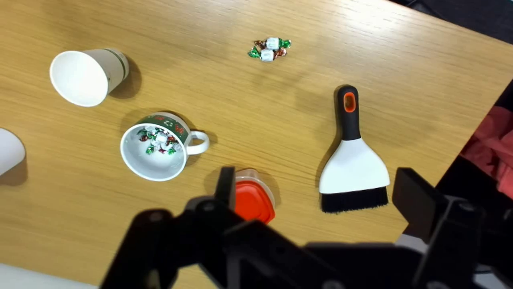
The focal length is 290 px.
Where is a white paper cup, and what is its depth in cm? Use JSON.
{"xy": [89, 76], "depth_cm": 46.0}
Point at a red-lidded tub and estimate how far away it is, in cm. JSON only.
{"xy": [253, 203], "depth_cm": 58.6}
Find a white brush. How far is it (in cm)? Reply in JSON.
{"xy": [355, 168], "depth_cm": 60.0}
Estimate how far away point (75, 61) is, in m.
0.447
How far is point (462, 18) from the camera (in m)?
1.265
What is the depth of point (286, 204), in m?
0.682
